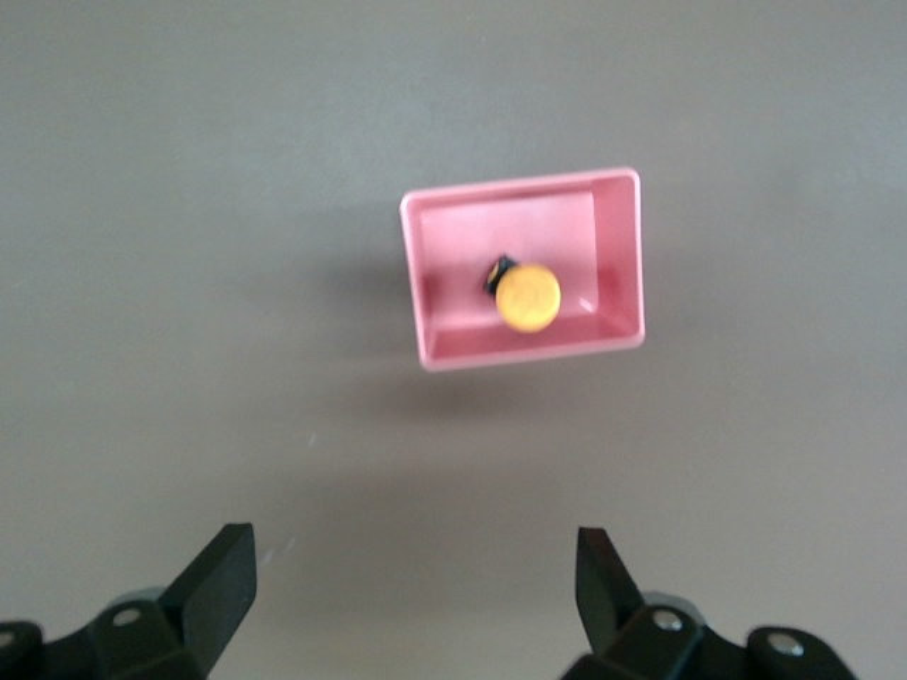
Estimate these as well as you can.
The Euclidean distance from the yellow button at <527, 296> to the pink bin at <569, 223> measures 10.0 centimetres.
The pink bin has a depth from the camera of 39.9 centimetres.
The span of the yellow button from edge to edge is 3.8 centimetres.
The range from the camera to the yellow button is 33.0 centimetres.
